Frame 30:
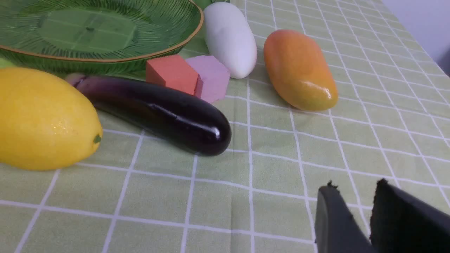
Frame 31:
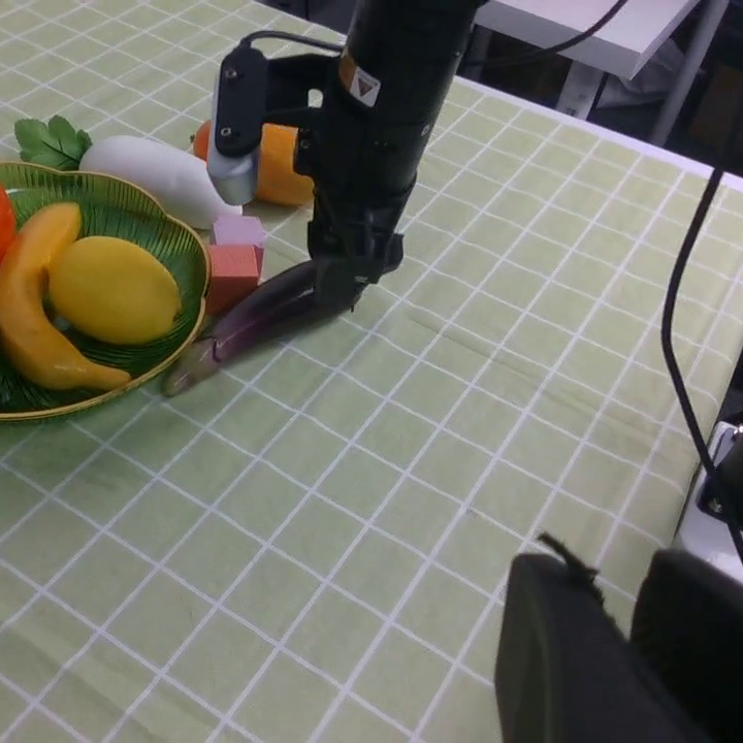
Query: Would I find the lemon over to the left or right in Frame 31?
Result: left
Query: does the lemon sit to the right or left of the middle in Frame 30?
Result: left
